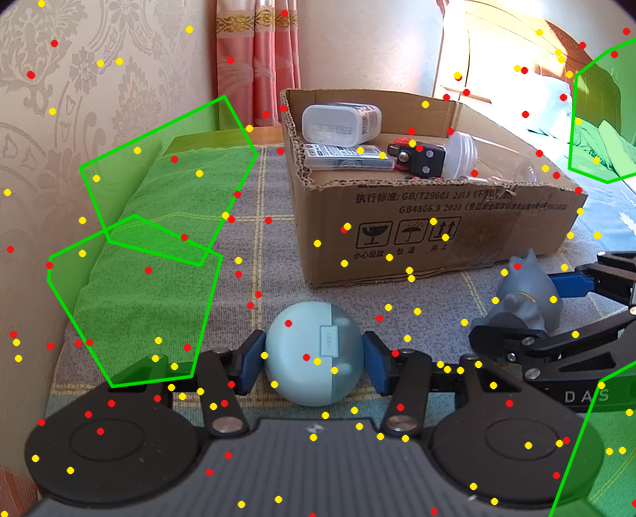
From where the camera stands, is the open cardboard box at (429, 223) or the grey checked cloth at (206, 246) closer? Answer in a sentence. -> From the camera's viewpoint, the closer of the open cardboard box at (429, 223) and the grey checked cloth at (206, 246) is the open cardboard box.
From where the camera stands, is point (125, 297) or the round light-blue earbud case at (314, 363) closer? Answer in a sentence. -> Between point (125, 297) and the round light-blue earbud case at (314, 363), the one that comes first in depth is the round light-blue earbud case at (314, 363).
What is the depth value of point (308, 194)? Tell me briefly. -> Point (308, 194) lies at roughly 13.9 cm from the camera.
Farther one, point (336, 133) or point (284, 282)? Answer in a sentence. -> Of the pair point (336, 133) and point (284, 282), the one farther out is point (336, 133).
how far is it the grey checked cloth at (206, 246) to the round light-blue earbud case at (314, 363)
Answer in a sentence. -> The grey checked cloth at (206, 246) and the round light-blue earbud case at (314, 363) sit about 13.0 cm from each other.
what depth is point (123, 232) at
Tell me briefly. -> The camera sees point (123, 232) at a depth of 22.0 cm.
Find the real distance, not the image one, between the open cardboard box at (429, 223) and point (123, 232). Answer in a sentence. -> Between the open cardboard box at (429, 223) and point (123, 232), the distance is 24.2 cm.
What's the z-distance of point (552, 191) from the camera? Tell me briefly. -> The photo places point (552, 191) at a depth of 15.9 cm.
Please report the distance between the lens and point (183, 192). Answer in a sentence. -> The estimated depth of point (183, 192) from the camera is 25.5 cm.
